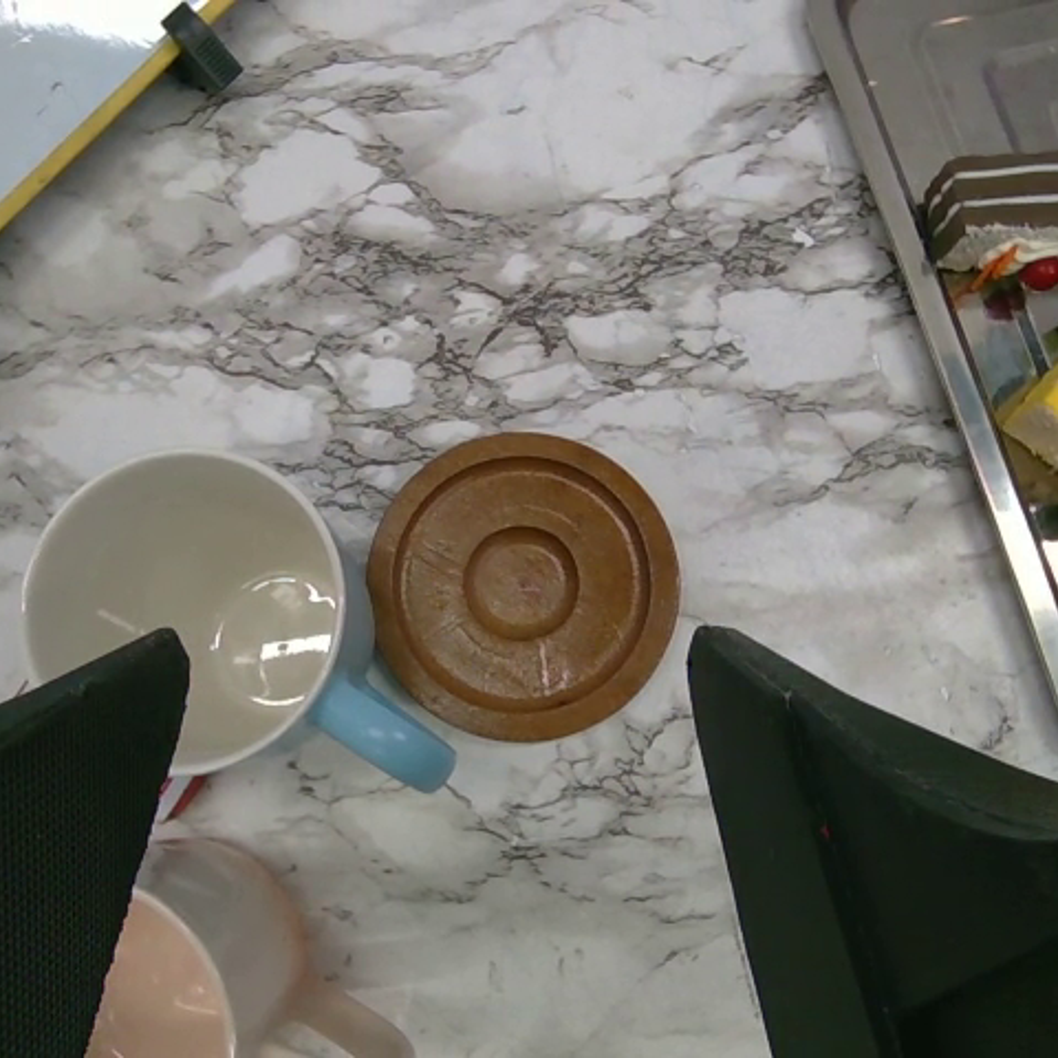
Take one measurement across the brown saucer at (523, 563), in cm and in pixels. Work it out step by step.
Physical size ≈ 10.8 cm
Opposite edges: (523, 433), (523, 739)
Size in the image = 739 − 433 = 306 px
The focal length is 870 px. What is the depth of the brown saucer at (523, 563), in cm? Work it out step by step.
Distance from the camera = focal length × physical size / size in the image = 870 × 10.8 / 306 = 30.7 cm
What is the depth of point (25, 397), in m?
0.338
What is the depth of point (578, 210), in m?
0.343
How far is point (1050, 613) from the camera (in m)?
0.291
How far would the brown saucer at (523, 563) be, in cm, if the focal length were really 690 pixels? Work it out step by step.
Distance from the camera = focal length × physical size / size in the image = 690 × 10.8 / 306 = 24.4 cm
